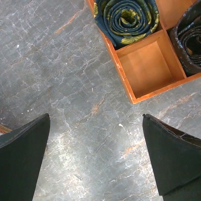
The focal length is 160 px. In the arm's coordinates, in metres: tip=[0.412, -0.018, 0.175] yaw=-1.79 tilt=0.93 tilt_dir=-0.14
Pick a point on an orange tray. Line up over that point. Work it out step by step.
Orange tray: pixel (147, 69)
Where the gripper would land: (105, 113)
Error right in the image ≈ 0.078 m
Error up in the image ≈ 0.080 m
Image right, in the arm's axes = (cos(yaw), sin(yaw)) = (cos(-1.79), sin(-1.79)) = (-0.217, -0.976)
Image up, in the arm's axes = (-sin(yaw), cos(yaw)) = (0.976, -0.217)
Move = error right · image right + error up · image up = 0.078 · (-0.217, -0.976) + 0.080 · (0.976, -0.217) = (0.061, -0.093) m
Target = tip + move = (0.412, -0.018) + (0.061, -0.093) = (0.473, -0.111) m
Distance to move = √(0.061² + (-0.093)²) = 0.111 m
Lined up to begin with (within 0.02 m)? 0.111 ≥ 0.02, so no
